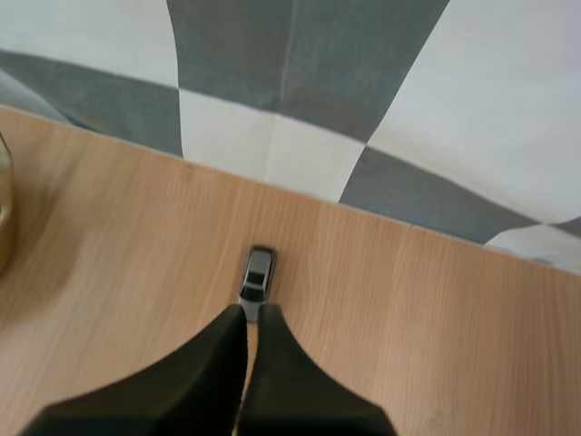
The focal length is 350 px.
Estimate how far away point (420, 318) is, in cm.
32.9
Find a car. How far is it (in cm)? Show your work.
Position in the image: (259, 270)
Opposite edges: (242, 280), (270, 286)
Span in the image = sqrt((270 - 242)**2 + (286 - 280)**2) = 29 px
True span ~ 2.4 cm
Distance = focal length * true span / span in the image = 350 * 2.4 / 29 = 29.0 cm
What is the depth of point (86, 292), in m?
0.298
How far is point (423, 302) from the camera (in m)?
0.333
